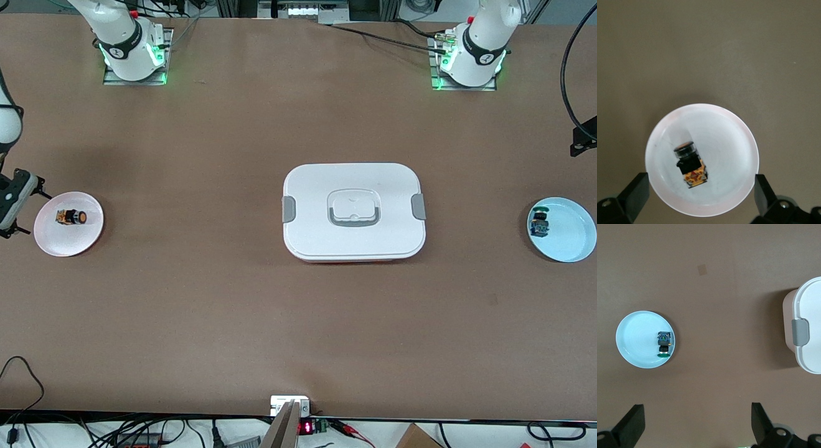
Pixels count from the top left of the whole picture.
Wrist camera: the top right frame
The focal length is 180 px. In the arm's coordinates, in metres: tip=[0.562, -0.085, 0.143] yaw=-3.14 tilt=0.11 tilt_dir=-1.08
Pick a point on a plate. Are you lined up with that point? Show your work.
Plate: pixel (723, 136)
Where the gripper would land: (712, 146)
Offset right in the image ~ 0.019 m
Offset up in the image ~ 0.018 m
Image right, in the arm's axes = (cos(yaw), sin(yaw)) = (cos(-3.14), sin(-3.14)) = (-1.000, -0.002)
Image up, in the arm's axes = (-sin(yaw), cos(yaw)) = (0.002, -1.000)
Move = offset right * image right + offset up * image up = 0.019 * (-1.000, -0.002) + 0.018 * (0.002, -1.000) = (-0.019, -0.018) m
Target = tip + move = (0.562, -0.085) + (-0.019, -0.018) = (0.543, -0.103) m
Distance to move = sqrt((-0.019)**2 + (-0.018)**2) = 0.026 m
Lined up (within 0.02 m)? 0.026 >= 0.02, so no
